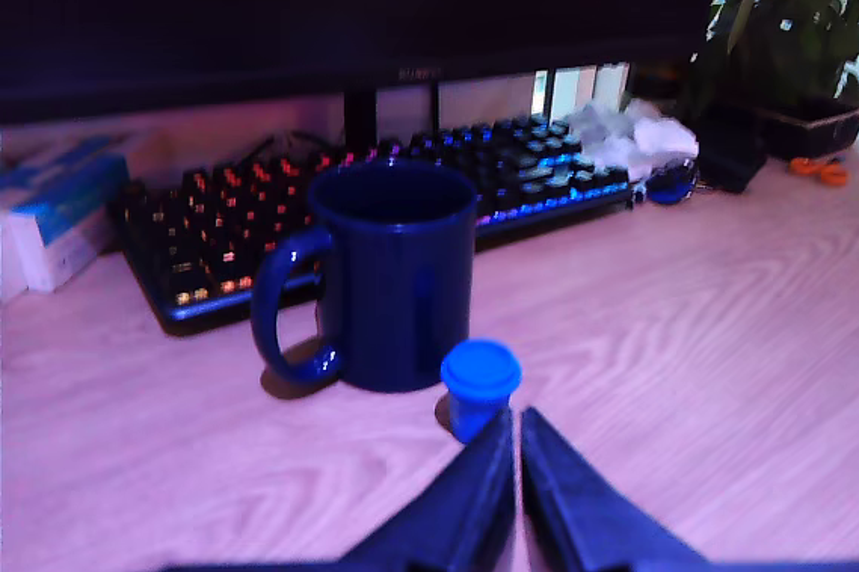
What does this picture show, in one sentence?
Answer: It shows a desk with a backlit keyboard, a dark blue mug and a small blue capsule-like object, seen from just behind a gripper's two dark jaws.
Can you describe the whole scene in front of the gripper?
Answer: A dark blue mug and a small bright blue capsule-like object stand on a light wooden desk, close to the tips of the gripper. Behind them are a keyboard with colourful backlighting and the lower part of a dark monitor. A plant and something orange are at the right, and a blue and white box-like item is at the left.
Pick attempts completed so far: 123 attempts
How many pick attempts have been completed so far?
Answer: 123 attempts
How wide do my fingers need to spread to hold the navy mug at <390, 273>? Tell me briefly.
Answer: Looks like 4.1 in.
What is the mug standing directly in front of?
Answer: The mug is standing in front of the backlit keyboard.
